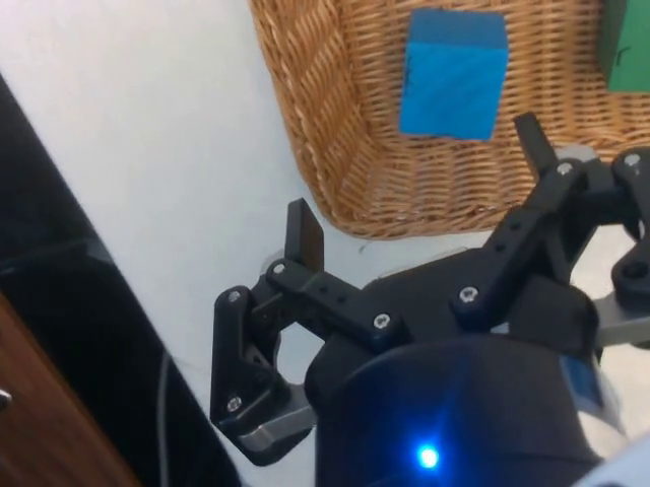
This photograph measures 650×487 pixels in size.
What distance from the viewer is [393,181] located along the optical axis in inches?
15.83

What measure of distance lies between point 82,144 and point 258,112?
14.5 cm

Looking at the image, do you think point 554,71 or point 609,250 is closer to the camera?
point 554,71

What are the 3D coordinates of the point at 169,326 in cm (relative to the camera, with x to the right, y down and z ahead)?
(-14.8, 6.7, 58.0)

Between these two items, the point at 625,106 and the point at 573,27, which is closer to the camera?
the point at 573,27

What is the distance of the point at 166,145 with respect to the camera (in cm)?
45.2

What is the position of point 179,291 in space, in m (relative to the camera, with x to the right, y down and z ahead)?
(-0.131, 0.033, 0.547)

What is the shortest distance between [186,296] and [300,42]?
28.8 centimetres

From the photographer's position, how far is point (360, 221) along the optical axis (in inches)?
15.36

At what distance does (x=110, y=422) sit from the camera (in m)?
0.85

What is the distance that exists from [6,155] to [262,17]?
93.5 centimetres

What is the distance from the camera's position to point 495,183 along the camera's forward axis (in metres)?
0.38

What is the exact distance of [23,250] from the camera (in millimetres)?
1215

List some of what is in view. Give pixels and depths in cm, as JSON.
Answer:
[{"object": "blue block", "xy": [455, 72], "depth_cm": 30.4}, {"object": "wicker basket", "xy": [335, 151], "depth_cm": 37.8}]

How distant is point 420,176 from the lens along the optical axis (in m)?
0.40

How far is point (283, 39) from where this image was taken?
1.046 ft

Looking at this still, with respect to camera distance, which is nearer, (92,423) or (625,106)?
(625,106)

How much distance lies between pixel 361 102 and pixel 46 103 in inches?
9.22
